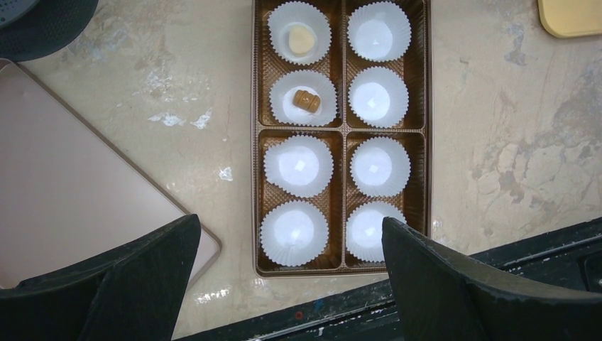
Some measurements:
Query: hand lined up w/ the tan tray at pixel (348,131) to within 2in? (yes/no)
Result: No
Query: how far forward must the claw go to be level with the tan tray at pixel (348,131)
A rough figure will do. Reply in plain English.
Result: Around 7in to go.
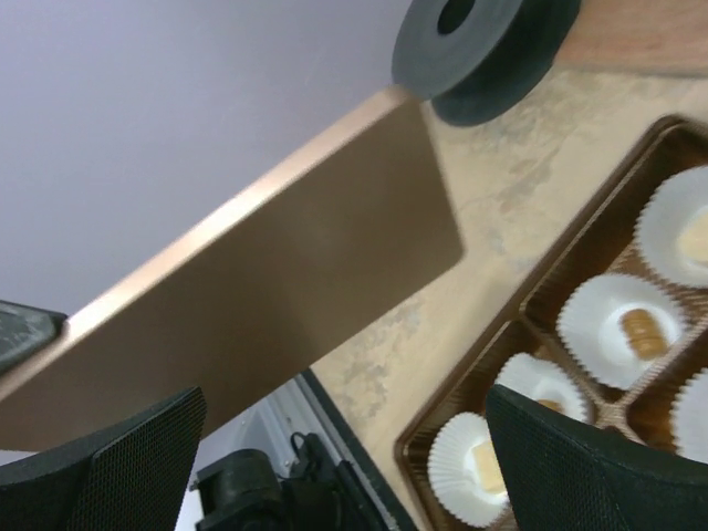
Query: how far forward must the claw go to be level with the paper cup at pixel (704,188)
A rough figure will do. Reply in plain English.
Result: Around 6in to go.
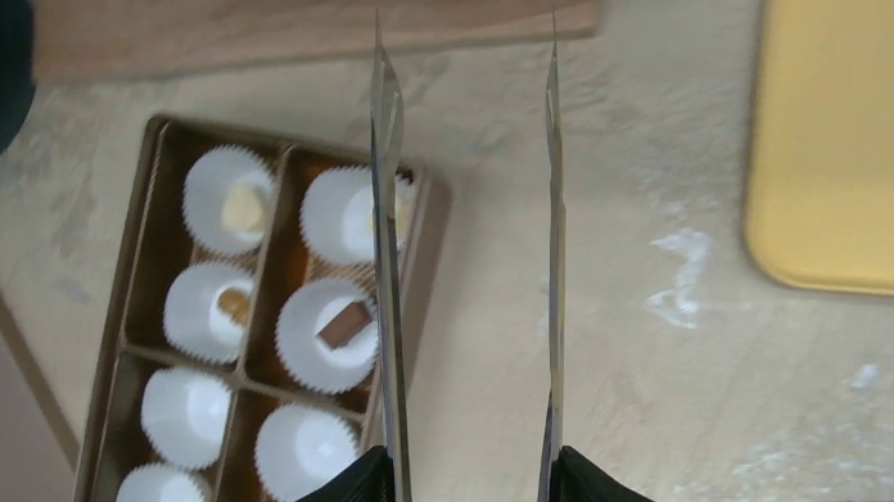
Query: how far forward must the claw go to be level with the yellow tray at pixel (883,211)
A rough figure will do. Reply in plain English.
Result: Around 7in to go.
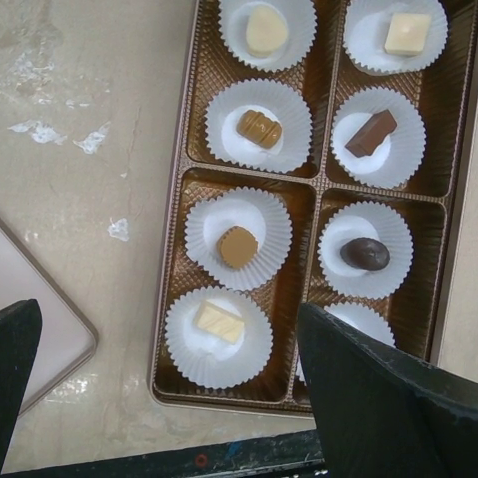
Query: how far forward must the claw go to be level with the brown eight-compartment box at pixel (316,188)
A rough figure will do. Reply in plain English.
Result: Around 6in to go.
